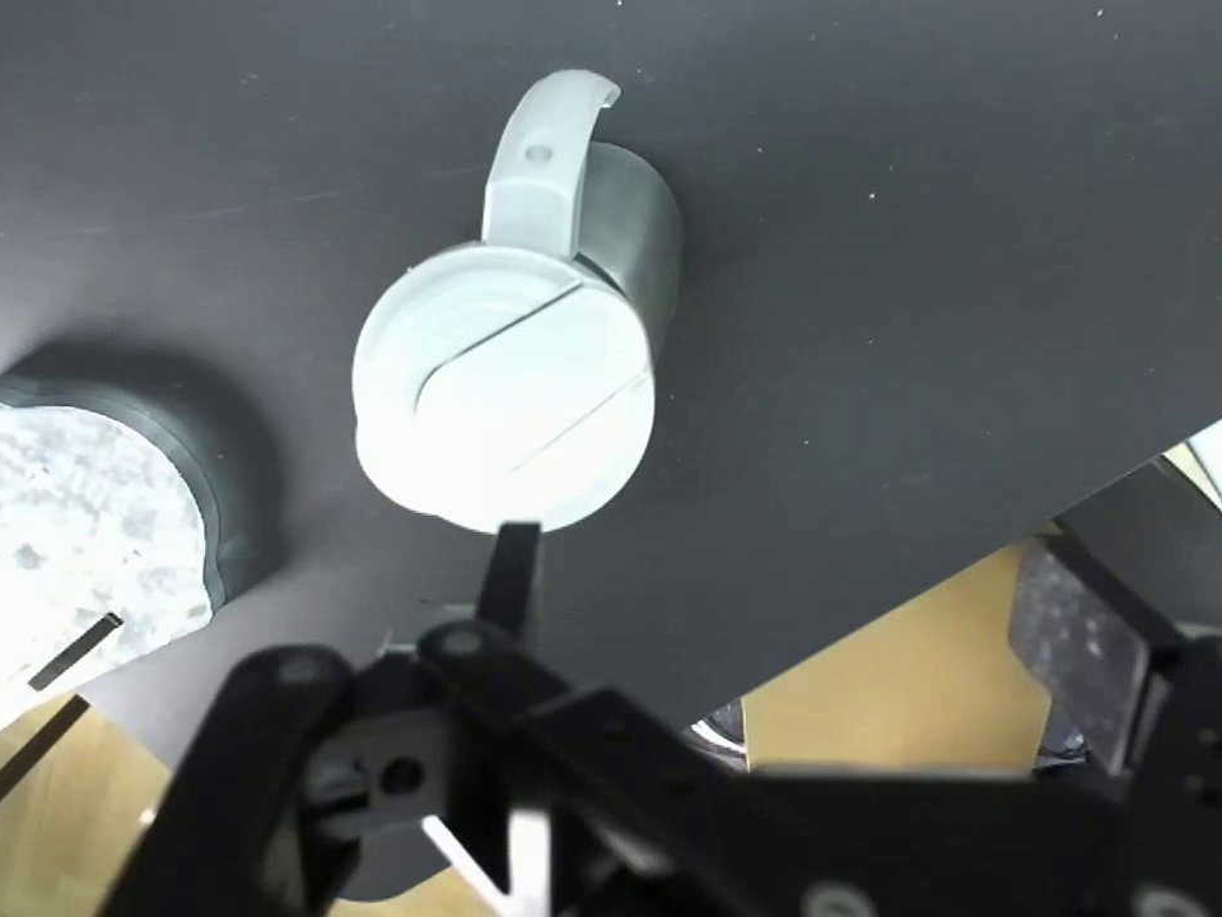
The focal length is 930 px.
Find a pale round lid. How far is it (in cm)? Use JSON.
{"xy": [499, 380], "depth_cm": 25.7}
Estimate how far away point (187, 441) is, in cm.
55.3
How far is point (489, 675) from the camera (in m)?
0.111
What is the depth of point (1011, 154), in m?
0.450
